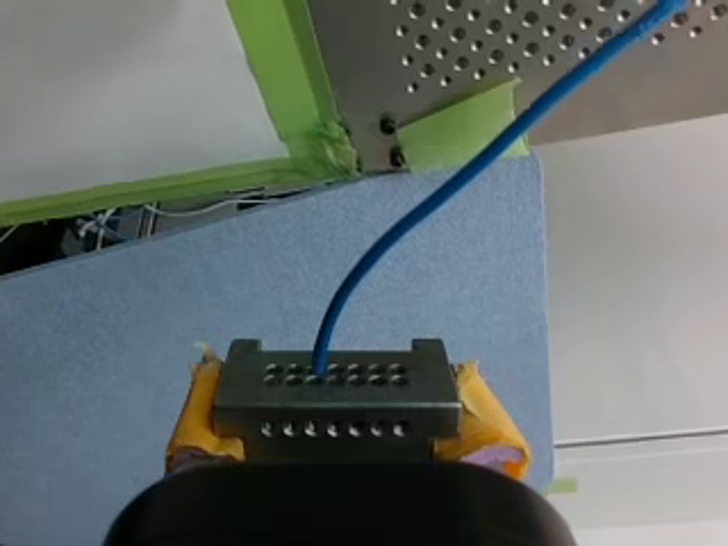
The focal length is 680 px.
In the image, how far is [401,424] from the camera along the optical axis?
0.11 meters

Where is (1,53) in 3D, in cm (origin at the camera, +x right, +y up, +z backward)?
(-22.6, 13.7, -42.1)

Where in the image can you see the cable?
(428, 205)

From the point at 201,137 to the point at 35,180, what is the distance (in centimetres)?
14.3

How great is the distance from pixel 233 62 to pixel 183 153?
90mm

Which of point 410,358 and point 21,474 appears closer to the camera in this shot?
point 410,358

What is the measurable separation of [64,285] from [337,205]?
216 millimetres

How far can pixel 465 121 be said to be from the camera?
44.6cm

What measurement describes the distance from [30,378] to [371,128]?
0.36 meters

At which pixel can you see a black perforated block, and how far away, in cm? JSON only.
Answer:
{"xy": [335, 394], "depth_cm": 11.4}

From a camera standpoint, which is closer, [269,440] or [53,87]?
[269,440]

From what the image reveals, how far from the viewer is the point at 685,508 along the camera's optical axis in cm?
95.8

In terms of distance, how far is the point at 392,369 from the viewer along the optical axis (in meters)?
0.12

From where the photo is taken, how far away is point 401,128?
1.495 feet

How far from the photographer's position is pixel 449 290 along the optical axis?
1.892 feet

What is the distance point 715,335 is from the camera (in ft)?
2.65

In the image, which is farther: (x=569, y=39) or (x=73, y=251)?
(x=73, y=251)

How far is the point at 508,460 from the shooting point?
0.12 metres

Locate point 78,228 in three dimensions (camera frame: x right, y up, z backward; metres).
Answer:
(-0.426, 0.066, -1.004)
